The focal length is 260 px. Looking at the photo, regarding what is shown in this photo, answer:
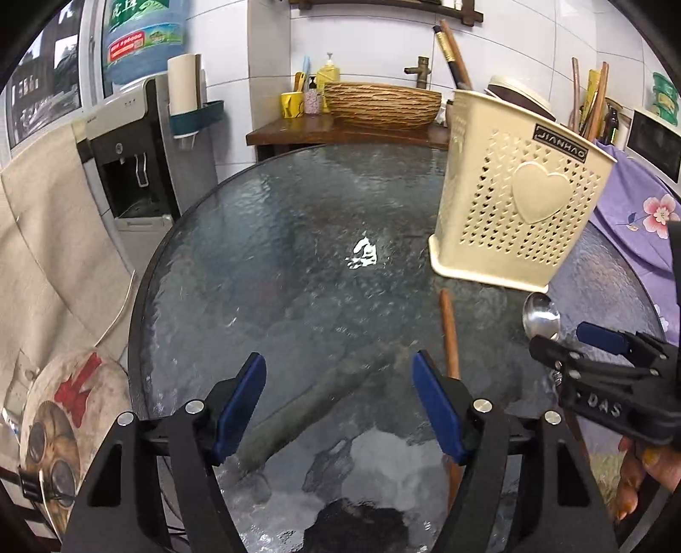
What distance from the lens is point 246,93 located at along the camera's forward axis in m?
0.60

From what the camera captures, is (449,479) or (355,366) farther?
(355,366)

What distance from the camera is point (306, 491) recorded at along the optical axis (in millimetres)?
105

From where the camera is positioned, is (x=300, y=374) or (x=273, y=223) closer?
(x=300, y=374)

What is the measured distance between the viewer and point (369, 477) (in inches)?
4.39

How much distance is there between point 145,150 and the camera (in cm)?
47.4

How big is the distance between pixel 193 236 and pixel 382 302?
0.733 feet

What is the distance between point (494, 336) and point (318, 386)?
13.7 cm

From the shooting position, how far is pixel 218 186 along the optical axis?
0.36 m

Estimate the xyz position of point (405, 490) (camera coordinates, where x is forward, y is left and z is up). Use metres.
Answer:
(0.105, -0.035, -0.109)

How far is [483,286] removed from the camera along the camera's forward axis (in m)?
0.21

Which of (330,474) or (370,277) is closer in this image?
(330,474)

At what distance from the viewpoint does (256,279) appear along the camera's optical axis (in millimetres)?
215

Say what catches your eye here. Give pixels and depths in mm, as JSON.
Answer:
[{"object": "holder", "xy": [510, 191], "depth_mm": 151}, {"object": "chopstick", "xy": [448, 335], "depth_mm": 173}, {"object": "spoon bowl", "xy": [542, 317], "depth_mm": 163}]

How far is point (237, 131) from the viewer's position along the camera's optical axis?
2.276ft

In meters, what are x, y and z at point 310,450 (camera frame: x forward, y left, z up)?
(0.123, 0.016, -0.090)

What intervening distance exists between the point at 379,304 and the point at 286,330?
0.07 m

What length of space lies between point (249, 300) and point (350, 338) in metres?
0.09
